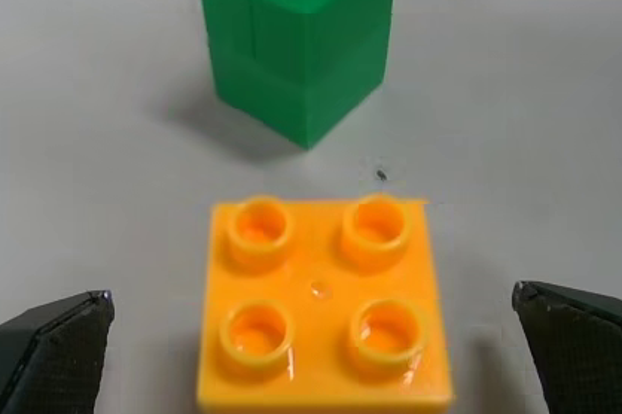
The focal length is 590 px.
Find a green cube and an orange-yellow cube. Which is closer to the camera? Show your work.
Green cube: at (299, 23), depth ≈ 11.2 cm
Orange-yellow cube: at (323, 358), depth ≈ 7.7 cm
Depths: 7.7 < 11.2
Answer: orange-yellow cube
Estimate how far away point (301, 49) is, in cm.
11.6
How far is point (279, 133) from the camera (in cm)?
14.2
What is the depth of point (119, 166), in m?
0.140
